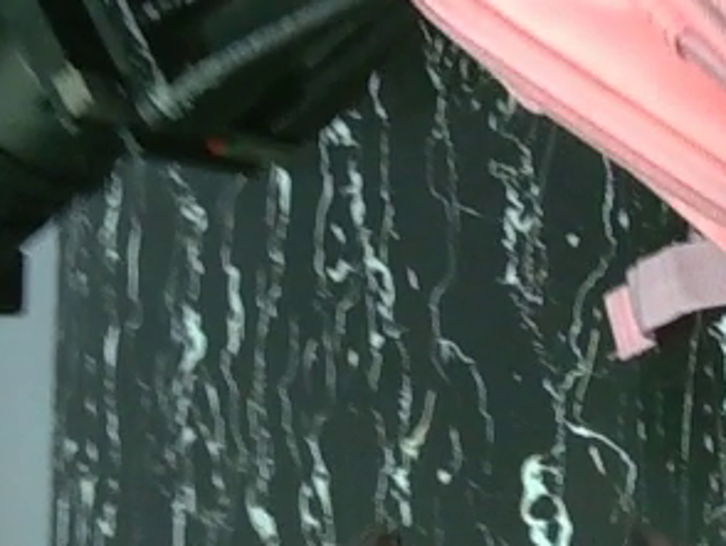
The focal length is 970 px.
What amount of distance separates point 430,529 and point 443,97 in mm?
202

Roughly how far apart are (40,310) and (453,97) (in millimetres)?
516

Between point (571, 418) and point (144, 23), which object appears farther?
point (571, 418)

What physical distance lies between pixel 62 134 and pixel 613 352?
8.23 inches

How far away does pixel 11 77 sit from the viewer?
0.262 metres

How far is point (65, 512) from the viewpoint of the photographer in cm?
81.7

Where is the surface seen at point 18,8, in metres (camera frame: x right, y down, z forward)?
(-0.079, -0.062, 0.242)

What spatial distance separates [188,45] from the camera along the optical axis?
24.6 centimetres

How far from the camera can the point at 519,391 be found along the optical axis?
1.337 ft

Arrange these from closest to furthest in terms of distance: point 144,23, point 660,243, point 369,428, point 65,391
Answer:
1. point 144,23
2. point 660,243
3. point 369,428
4. point 65,391

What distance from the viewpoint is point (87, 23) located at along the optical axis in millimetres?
250

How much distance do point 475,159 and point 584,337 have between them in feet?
0.330

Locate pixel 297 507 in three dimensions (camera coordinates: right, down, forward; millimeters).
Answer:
(-35, 130, 544)

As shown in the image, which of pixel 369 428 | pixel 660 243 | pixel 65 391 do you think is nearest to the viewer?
pixel 660 243

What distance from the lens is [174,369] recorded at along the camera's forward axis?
0.667m

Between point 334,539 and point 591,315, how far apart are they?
0.213 meters

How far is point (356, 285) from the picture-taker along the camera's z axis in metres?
0.503

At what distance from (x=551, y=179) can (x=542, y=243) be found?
1.06 inches

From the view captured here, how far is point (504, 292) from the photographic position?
16.37 inches

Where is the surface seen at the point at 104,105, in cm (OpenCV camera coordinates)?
(-6.1, -4.0, 24.7)

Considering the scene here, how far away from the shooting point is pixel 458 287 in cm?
44.1

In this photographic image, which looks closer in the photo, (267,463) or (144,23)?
(144,23)
